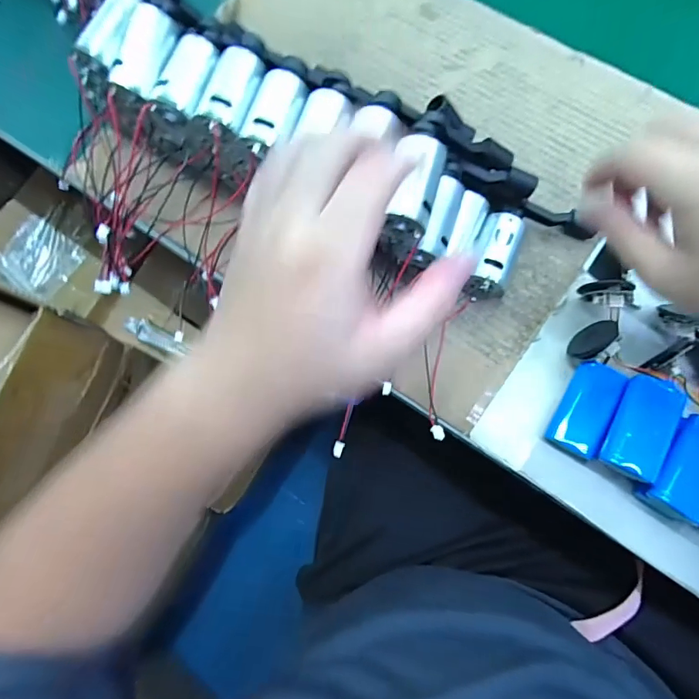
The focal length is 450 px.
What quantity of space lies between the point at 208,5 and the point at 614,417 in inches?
21.09

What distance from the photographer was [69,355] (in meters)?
0.41

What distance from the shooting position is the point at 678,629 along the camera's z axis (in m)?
0.40

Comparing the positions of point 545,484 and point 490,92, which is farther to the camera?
point 490,92

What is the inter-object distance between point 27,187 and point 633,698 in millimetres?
926

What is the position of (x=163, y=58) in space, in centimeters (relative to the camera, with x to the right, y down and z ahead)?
(-13.4, -21.1, 32.6)

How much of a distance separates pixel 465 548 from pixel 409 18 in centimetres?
51.9

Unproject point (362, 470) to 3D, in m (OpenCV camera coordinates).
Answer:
(0.013, 0.119, 0.445)

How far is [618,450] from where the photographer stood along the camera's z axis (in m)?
0.31

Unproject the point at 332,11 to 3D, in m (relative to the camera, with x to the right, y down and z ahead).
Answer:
(-0.017, -0.327, 0.436)

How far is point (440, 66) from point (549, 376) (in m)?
0.30

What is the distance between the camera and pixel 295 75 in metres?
0.31

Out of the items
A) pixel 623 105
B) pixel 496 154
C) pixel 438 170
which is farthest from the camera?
pixel 623 105

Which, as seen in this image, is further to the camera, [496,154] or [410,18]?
[410,18]

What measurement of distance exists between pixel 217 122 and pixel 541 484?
345 millimetres

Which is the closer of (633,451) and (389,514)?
(633,451)

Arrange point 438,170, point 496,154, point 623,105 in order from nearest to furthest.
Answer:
point 438,170 < point 496,154 < point 623,105

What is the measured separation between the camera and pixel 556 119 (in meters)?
0.40

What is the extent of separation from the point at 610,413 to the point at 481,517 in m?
0.19

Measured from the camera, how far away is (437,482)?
1.514 feet

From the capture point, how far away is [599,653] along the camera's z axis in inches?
14.16

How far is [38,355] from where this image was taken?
15.08 inches

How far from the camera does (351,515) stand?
0.44 metres
